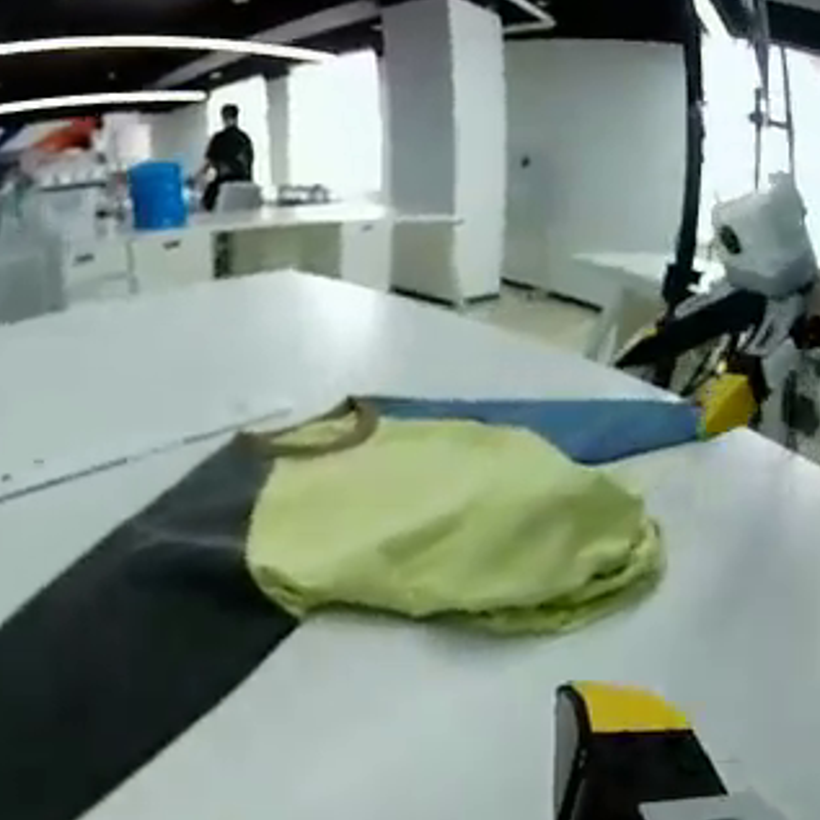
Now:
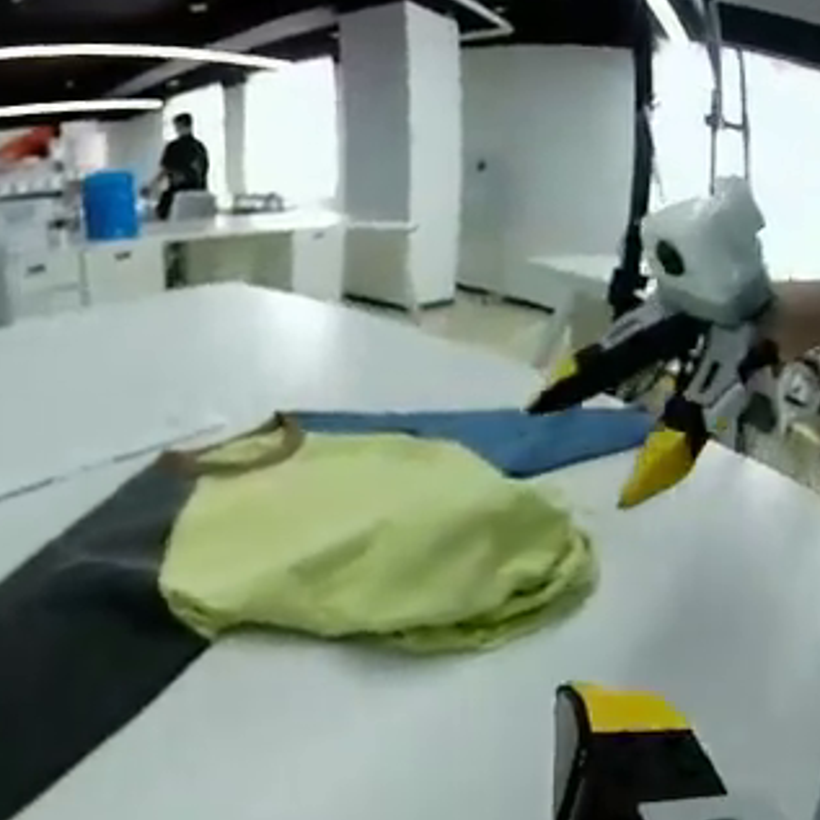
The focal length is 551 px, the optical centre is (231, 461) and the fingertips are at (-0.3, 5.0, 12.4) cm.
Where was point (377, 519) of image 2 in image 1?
[464, 500]
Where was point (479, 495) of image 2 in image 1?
[556, 480]
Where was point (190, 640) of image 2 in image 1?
[280, 618]
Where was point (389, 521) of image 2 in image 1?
[477, 502]
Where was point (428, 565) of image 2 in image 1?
[512, 547]
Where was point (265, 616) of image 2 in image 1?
[355, 596]
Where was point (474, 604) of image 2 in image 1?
[557, 586]
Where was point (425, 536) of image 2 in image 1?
[510, 518]
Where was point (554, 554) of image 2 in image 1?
[630, 540]
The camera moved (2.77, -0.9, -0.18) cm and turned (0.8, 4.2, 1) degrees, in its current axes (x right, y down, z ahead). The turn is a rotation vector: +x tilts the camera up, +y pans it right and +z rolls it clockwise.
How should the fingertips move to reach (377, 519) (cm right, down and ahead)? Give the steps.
Same point in image 1: (464, 500)
Lens distortion: too large to triangulate
Depth by eye ≈ 30.7 cm
Right of the camera ≈ 8.4 cm
Down from the camera ≈ 3.3 cm
From the fingertips = (right, down, depth) − fingertips = (8.4, 3.3, 30.7) − (-0.3, 5.0, 12.4) = (8.7, -1.7, 18.3) cm
Is that point where the fingertips would close? no
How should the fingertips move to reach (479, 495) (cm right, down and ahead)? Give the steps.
Same point in image 1: (556, 480)
Lens distortion: too large to triangulate
Depth by eye ≈ 29.4 cm
Right of the camera ≈ 14.3 cm
Down from the camera ≈ 1.9 cm
From the fingertips = (right, down, depth) − fingertips = (14.3, 1.9, 29.4) − (-0.3, 5.0, 12.4) = (14.6, -3.1, 17.0) cm
Is that point where the fingertips would close? no
